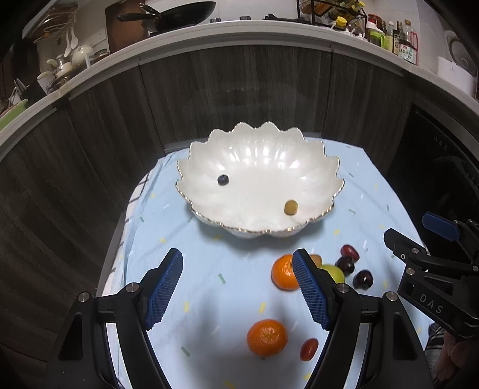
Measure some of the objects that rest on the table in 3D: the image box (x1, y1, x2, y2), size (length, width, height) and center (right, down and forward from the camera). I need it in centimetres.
white scalloped bowl: [176, 122, 344, 238]; [27.1, 26.9, 5.8]; [3.6, -3.7, 32.8] cm

